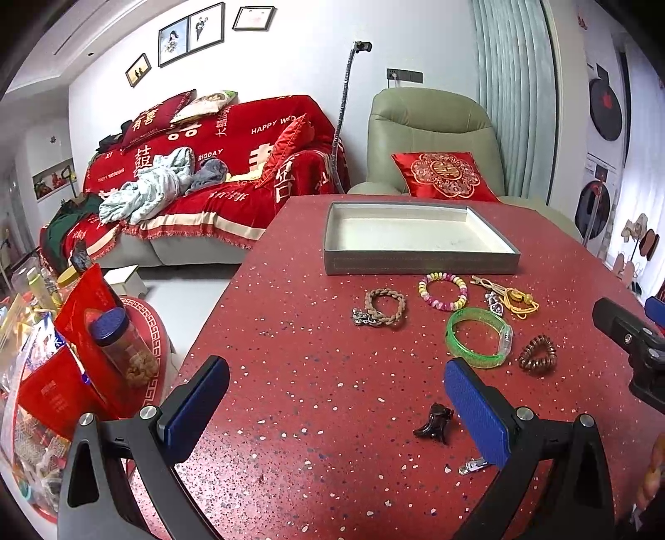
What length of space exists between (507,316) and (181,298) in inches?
55.65

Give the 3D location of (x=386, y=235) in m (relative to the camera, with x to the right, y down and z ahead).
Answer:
(0.088, -0.084, 0.430)

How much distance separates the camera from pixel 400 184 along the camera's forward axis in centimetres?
116.2

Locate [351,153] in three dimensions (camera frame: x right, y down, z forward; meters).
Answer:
(0.113, -0.921, 1.633)

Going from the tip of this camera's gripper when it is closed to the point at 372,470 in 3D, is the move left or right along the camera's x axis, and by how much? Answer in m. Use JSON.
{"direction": "right", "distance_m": 0.026}

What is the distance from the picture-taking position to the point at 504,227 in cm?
48.1

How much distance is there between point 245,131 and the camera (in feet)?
4.473

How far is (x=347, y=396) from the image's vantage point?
194 millimetres

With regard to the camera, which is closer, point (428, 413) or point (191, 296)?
point (428, 413)

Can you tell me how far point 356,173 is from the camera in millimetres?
1709

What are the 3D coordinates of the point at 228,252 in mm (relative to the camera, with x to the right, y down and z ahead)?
(-512, -151, 1149)

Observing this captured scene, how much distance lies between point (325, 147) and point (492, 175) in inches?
37.33

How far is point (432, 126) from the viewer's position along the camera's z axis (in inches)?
43.90

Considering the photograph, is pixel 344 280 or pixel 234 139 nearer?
pixel 344 280

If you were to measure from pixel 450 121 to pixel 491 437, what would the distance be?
4.931ft

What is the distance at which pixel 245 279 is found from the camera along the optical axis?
0.343m

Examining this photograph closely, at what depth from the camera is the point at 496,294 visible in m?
0.288

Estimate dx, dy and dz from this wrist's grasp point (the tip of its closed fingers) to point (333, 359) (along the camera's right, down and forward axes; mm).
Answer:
(-1, 34, 97)

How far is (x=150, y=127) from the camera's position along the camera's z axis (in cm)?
125.9

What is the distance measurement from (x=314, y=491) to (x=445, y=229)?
1.510ft

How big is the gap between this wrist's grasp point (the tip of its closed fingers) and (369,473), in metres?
0.098

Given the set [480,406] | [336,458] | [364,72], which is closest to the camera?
[480,406]

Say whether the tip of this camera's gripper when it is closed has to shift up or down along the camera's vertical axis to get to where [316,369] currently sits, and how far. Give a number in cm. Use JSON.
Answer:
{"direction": "down", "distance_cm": 4.1}

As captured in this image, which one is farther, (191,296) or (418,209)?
(191,296)

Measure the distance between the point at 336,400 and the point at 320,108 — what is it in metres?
1.769

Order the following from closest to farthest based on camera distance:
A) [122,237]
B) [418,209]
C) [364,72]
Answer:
[418,209], [122,237], [364,72]

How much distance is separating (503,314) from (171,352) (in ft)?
2.144
